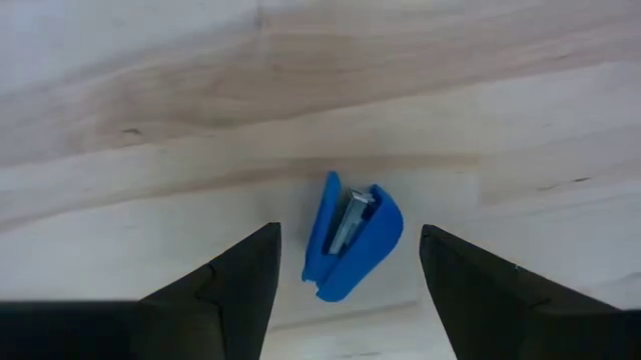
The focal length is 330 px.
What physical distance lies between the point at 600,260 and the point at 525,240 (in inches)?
1.29

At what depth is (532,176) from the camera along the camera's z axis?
0.112 metres

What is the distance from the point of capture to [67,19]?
0.092 meters

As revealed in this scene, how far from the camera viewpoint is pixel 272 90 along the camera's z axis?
10.0 cm

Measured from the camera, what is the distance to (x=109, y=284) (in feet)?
0.383

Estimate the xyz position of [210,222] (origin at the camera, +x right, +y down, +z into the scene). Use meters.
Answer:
(-0.038, 0.014, 0.112)

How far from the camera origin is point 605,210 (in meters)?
0.117

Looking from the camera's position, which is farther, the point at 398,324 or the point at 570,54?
the point at 398,324

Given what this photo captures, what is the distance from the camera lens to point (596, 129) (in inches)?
4.25

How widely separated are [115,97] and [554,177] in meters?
0.146

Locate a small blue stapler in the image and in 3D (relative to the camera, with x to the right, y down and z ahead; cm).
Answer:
(353,235), at (1.0, 1.7, 10.6)

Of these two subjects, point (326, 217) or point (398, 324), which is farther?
point (398, 324)

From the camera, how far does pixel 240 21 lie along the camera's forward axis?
0.307ft

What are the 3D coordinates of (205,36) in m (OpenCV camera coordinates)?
(-0.034, -0.043, 0.094)

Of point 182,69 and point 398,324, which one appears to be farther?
point 398,324

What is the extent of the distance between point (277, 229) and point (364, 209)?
0.091 feet

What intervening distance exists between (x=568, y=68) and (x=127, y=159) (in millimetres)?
143

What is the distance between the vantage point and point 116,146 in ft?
0.336
